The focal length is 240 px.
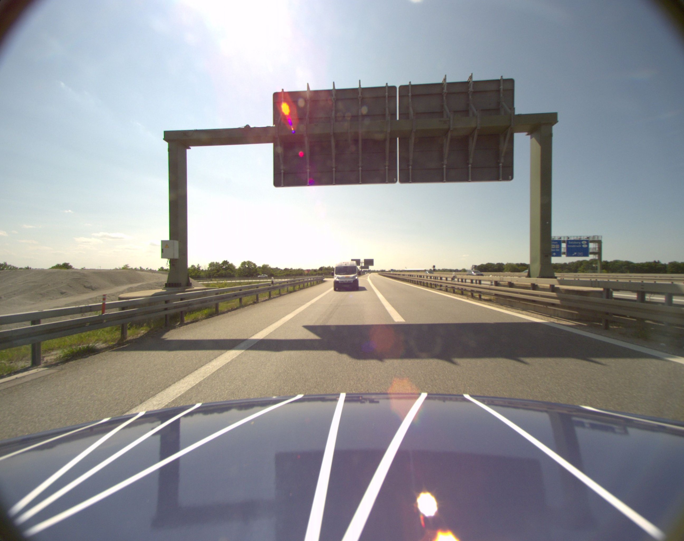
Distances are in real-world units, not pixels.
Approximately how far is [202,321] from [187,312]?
2.83 feet

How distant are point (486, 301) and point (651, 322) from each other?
25.6 ft

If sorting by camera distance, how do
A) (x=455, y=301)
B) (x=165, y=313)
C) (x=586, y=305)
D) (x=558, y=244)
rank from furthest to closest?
1. (x=558, y=244)
2. (x=455, y=301)
3. (x=165, y=313)
4. (x=586, y=305)

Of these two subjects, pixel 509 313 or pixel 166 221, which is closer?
pixel 509 313

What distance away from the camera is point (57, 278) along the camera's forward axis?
42.0 metres

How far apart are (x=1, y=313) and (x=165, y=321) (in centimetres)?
4174

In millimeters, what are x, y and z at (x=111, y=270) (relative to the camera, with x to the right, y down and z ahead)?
(-49289, -610, 51139)

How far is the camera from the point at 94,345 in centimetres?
625

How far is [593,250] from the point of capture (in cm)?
5914

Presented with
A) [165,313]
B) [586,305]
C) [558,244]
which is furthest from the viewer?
[558,244]

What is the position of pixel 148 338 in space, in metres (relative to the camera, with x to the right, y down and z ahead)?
(-5.41, 1.80, 6.67)

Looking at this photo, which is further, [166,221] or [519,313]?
[166,221]

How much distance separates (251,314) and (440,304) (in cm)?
833

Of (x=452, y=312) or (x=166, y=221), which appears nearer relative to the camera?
(x=452, y=312)

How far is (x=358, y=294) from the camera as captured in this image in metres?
16.4

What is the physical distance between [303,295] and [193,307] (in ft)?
31.0

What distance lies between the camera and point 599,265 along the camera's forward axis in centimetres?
5915

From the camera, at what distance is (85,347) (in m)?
6.19

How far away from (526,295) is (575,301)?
1.28 metres

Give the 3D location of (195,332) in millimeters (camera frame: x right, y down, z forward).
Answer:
(-4296, 1717, 6971)

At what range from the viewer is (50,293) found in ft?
126

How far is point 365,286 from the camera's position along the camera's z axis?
948 inches

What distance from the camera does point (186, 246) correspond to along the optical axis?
1049cm
